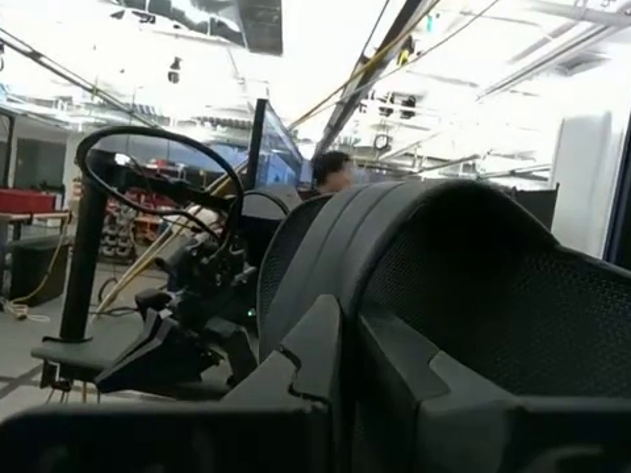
distance camera to point (513, 149) (cm):
437
distance point (513, 149) to point (444, 88) (cm):
94
point (617, 425)/point (189, 377) closer to camera:
point (617, 425)
which farther point (149, 71) or point (476, 340):
point (149, 71)
point (92, 430) distance to camera (cm):
3
